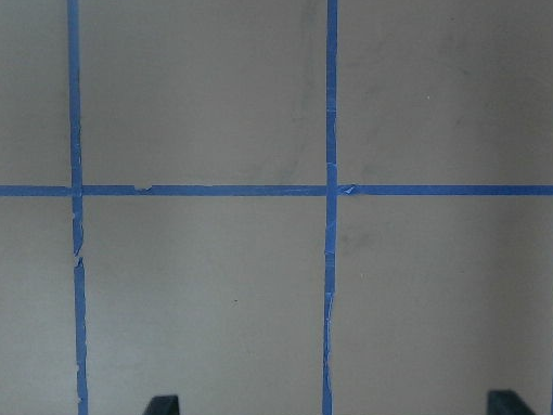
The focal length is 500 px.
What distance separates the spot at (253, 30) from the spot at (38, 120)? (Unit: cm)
They're about 21.9 centimetres apart.

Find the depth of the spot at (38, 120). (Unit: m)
About 0.483 metres from the camera.

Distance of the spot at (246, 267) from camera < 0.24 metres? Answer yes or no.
no

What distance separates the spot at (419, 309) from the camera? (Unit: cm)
Roughly 49.5 centimetres from the viewpoint.

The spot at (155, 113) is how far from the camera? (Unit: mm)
About 483 millimetres from the camera.

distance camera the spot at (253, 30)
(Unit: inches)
That's 18.8 inches.

